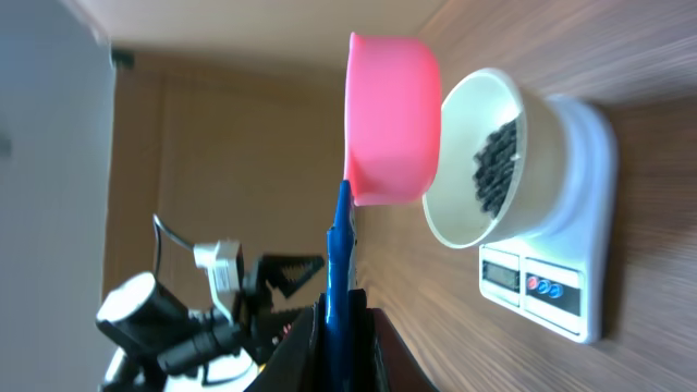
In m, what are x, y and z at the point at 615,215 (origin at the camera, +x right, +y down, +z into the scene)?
(0.224, 0.016, 0.289)

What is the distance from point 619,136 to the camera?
0.958ft

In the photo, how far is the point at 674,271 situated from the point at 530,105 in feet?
0.50

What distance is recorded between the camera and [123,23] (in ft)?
2.77

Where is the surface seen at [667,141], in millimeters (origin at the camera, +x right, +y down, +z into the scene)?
(236, -40, 256)

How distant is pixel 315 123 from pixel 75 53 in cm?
137.1

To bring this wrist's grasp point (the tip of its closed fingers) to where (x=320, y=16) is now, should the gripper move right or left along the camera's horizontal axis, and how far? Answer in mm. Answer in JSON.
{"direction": "left", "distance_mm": 52}

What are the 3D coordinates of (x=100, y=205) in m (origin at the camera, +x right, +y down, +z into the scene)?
(-1.163, 0.047, 1.668)

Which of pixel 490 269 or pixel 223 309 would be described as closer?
pixel 223 309

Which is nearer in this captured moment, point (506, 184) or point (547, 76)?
point (506, 184)

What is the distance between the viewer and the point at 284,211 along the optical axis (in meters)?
1.07

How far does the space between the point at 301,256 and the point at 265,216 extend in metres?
0.65

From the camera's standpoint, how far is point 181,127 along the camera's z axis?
39.39 inches

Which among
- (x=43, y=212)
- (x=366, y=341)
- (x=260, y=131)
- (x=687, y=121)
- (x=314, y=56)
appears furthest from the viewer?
(x=43, y=212)

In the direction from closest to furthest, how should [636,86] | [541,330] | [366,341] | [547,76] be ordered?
[366,341] → [636,86] → [541,330] → [547,76]

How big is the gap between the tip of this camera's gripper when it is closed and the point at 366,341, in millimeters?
16

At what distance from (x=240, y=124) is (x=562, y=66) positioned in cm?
85.6

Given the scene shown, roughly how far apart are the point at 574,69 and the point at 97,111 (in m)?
1.93

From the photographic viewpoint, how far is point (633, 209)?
10.83 inches

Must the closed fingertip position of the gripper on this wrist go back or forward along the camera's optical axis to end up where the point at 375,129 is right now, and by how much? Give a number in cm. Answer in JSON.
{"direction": "forward", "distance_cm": 3.7}

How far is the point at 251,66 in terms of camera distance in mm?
1025

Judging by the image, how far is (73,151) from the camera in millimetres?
1648

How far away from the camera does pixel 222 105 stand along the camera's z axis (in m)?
1.02

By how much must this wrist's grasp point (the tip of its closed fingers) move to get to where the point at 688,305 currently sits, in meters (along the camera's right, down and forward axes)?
(0.229, 0.038, 0.139)

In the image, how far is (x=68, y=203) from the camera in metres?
1.65

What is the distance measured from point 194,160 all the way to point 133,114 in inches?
8.03

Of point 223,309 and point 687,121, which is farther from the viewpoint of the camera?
point 223,309
